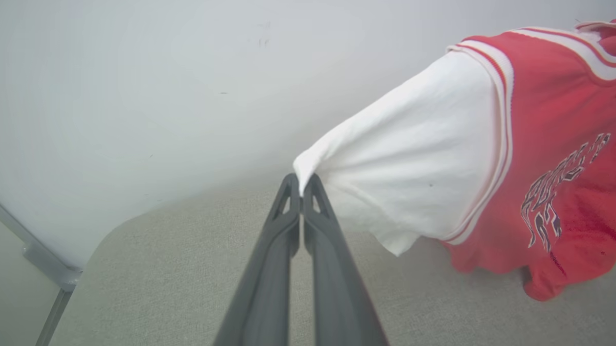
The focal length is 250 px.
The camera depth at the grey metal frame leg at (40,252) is 66 cm.
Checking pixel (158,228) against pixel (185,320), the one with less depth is pixel (185,320).
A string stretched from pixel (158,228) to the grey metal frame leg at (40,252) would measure 51 cm.
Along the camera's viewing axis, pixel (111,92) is 50 cm out.
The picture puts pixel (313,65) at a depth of 56 cm.
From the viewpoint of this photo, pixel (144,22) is 45 cm away.
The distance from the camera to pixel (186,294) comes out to 35 cm.
